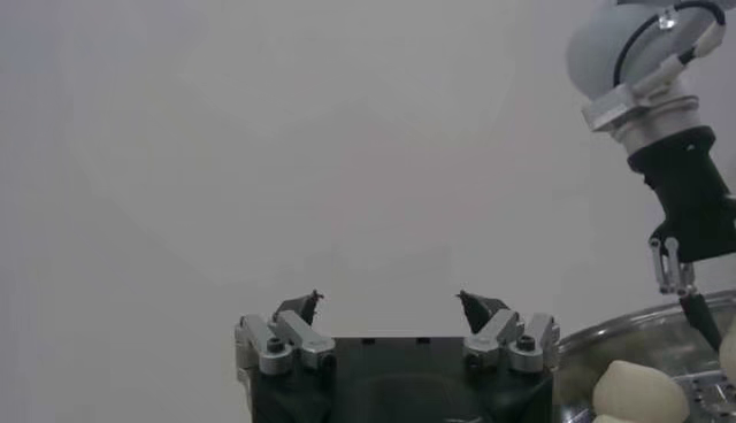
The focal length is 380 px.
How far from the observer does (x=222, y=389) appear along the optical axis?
55.8 centimetres

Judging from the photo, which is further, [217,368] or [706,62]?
[706,62]

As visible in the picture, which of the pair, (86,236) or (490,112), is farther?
(490,112)

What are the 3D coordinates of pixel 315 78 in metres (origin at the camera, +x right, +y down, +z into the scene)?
(-0.091, -0.225, 0.634)

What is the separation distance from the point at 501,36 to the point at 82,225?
2.513 ft

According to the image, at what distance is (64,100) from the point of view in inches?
22.71

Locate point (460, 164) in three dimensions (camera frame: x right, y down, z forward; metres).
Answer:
(0.157, -0.083, 0.657)

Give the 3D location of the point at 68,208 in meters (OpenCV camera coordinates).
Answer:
(-0.451, -0.007, 0.560)

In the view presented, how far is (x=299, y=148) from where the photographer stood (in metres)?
0.62

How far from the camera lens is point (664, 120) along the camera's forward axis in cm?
31.9

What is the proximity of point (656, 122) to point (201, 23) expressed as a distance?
642 millimetres

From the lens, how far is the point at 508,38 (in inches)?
27.23

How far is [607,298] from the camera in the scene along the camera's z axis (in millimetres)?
657

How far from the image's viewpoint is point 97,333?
21.45 inches

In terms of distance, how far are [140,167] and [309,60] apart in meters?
0.32

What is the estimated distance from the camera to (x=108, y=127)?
22.87 inches

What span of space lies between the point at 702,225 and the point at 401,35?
52.3 centimetres

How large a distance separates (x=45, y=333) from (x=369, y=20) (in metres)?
0.70

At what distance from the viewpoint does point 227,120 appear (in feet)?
1.99

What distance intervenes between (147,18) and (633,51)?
670 millimetres
